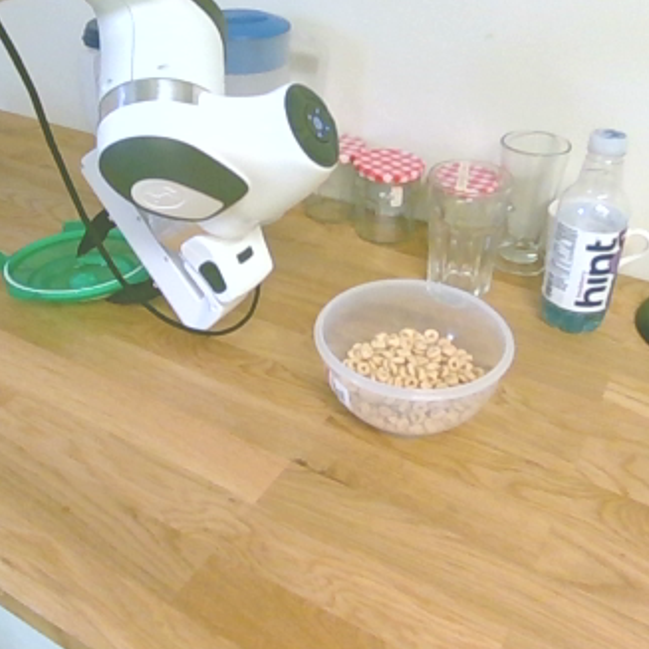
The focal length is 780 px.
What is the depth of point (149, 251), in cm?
72.7
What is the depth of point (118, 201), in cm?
72.3
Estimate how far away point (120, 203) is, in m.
0.722
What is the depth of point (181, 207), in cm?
57.4
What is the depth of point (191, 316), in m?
0.732
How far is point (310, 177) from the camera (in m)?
0.586
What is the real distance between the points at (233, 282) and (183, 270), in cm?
6.5
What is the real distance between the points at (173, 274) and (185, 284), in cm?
1.5
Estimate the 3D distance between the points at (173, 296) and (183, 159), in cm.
22.8
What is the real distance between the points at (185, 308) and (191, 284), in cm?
2.8
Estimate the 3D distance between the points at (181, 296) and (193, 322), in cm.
2.7
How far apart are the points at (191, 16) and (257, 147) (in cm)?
11.4
